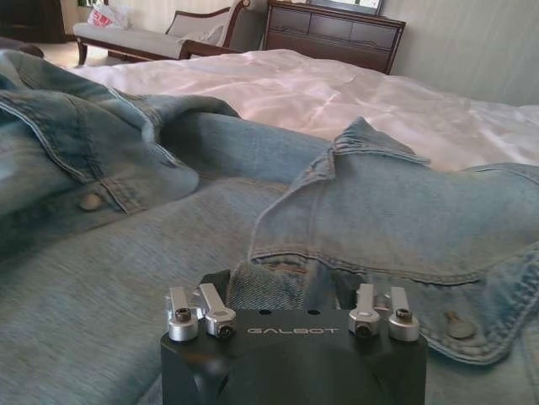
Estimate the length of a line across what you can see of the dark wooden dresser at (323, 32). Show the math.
Real size ≈ 109.7 cm
Edge pixels: (267, 21), (397, 47)
Size in pixels = √((397 - 267)² + (47 - 21)²) = 133 px
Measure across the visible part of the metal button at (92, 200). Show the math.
Real size ≈ 1.7 cm
Edge pixels: (84, 209), (98, 195)
Size in pixels = √((98 - 84)² + (209 - 195)²) = 20 px
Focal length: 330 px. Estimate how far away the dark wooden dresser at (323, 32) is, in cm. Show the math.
Depth = focal length × real size / size in pixels = 330 × 109.7 / 133 = 272.2 cm
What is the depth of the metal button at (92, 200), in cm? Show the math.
Depth = focal length × real size / size in pixels = 330 × 1.7 / 20 = 28.1 cm
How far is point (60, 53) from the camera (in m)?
3.601
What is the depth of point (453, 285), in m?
0.239
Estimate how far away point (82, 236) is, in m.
0.235
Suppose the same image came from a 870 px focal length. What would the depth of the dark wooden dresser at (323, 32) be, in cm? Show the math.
Depth = focal length × real size / size in pixels = 870 × 109.7 / 133 = 717.6 cm
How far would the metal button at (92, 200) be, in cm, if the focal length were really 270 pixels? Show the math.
Depth = focal length × real size / size in pixels = 270 × 1.7 / 20 = 22.9 cm
